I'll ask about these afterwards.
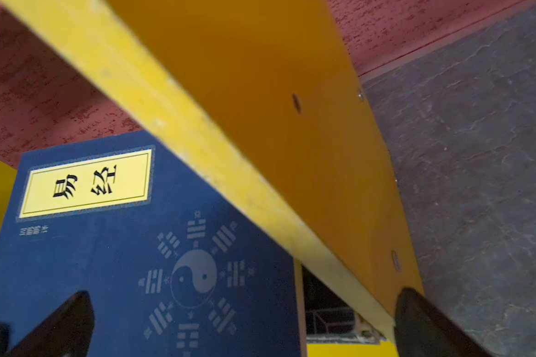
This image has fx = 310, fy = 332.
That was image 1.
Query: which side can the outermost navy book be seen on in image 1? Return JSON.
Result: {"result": "left"}
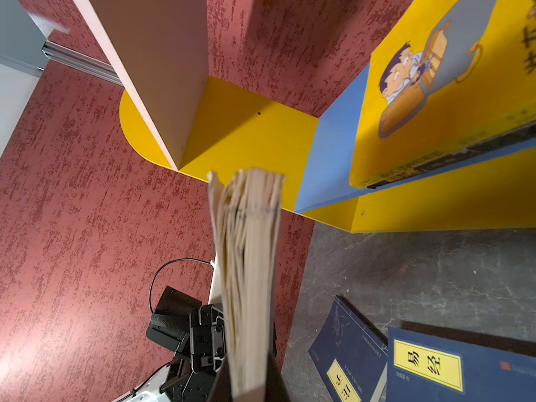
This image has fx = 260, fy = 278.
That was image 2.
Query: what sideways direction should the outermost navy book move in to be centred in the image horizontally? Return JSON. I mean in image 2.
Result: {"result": "left"}
